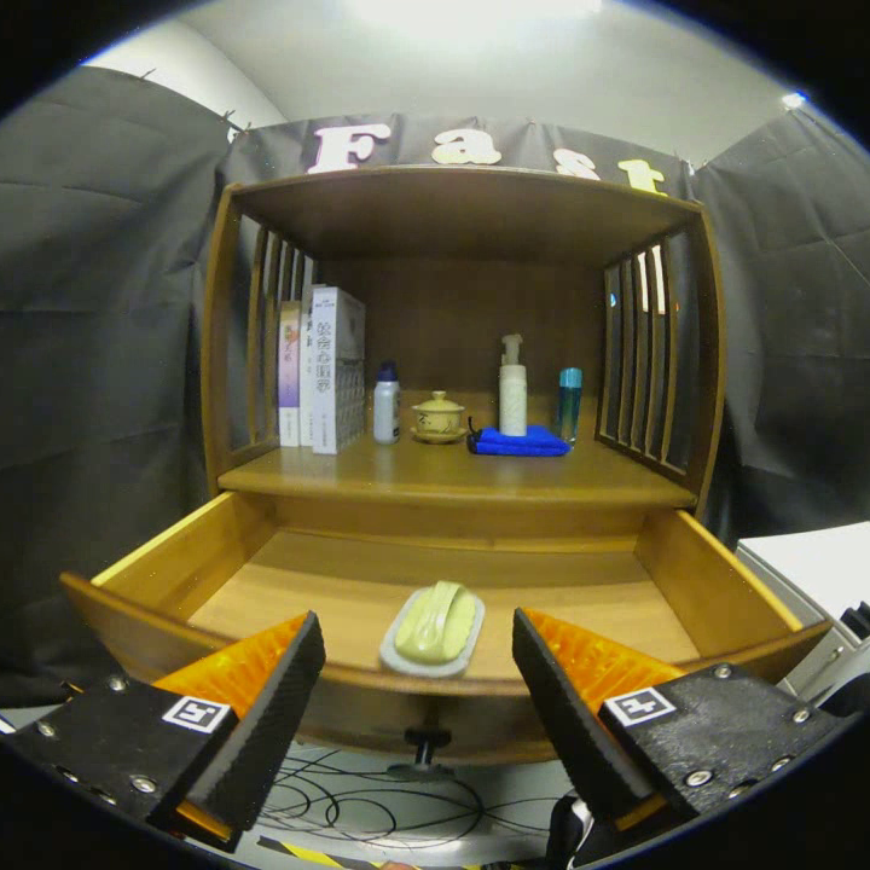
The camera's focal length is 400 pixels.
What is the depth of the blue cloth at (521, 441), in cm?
56.3
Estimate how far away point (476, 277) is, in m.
0.628
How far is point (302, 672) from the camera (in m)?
0.109
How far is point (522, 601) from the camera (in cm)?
35.9
